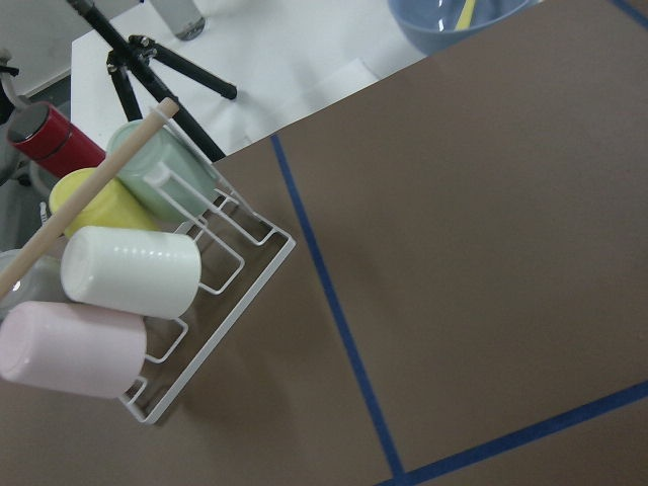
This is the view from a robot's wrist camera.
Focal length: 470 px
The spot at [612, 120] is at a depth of 43 cm.
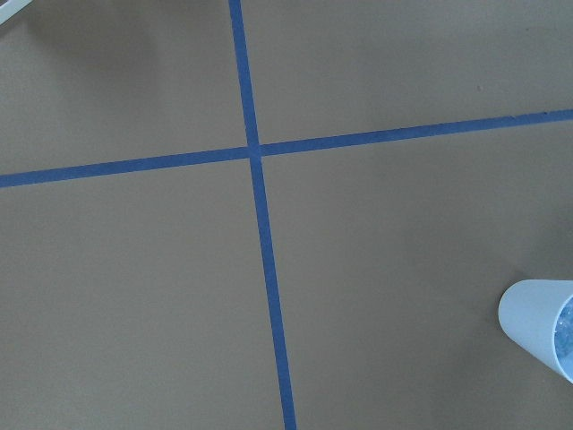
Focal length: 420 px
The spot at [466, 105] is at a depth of 37 cm.
